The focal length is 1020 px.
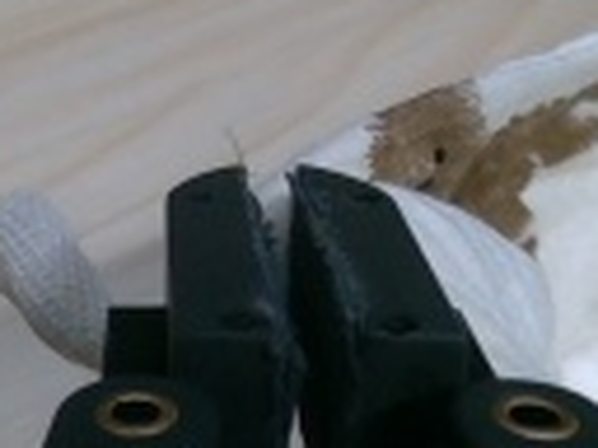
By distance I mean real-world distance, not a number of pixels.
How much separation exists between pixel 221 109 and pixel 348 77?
0.035 metres

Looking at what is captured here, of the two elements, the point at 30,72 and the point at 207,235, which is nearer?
the point at 207,235

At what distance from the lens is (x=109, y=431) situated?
0.228 ft

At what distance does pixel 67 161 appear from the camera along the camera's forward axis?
216mm

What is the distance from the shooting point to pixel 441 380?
8.0 centimetres

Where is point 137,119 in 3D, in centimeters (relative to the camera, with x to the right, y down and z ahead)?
(-3.7, -2.4, 22.7)

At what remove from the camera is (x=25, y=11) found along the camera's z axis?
238mm

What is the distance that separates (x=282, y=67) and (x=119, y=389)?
180 mm

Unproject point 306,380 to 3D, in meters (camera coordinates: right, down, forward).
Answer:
(0.000, 0.014, 0.092)

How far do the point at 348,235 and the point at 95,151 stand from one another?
0.136m

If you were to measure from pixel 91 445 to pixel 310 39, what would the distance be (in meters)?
0.197

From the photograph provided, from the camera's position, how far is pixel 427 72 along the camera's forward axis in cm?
25.8

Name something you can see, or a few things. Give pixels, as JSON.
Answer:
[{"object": "cloth", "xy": [39, 277]}]

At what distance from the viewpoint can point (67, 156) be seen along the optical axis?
217 millimetres

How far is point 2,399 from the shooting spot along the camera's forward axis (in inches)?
7.16

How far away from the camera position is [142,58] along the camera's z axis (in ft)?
0.781
